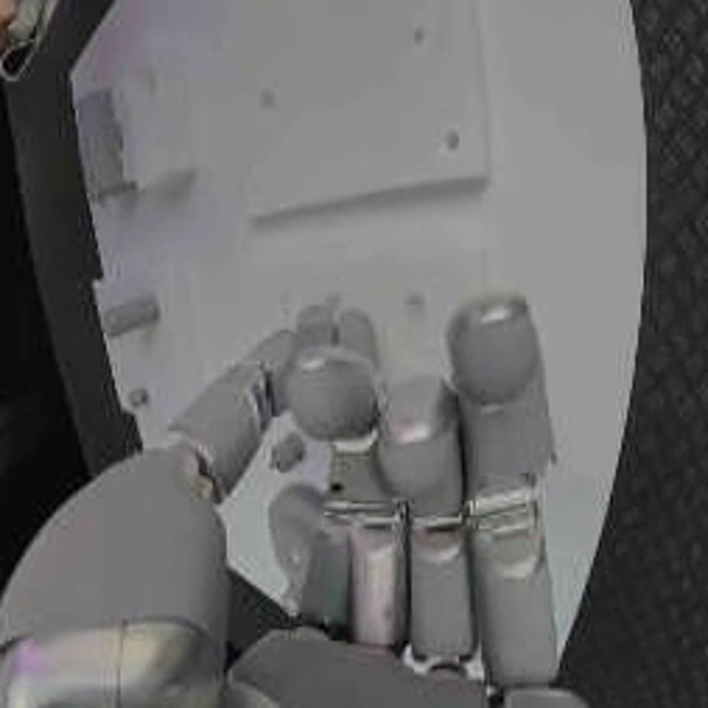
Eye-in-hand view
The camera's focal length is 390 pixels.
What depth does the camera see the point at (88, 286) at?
339 mm.
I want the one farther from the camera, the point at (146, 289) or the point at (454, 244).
The point at (146, 289).
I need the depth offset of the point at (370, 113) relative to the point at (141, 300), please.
-90 mm.
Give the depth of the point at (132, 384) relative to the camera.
293 mm.
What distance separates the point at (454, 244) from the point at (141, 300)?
194 mm.
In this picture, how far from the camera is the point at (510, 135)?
115 mm.
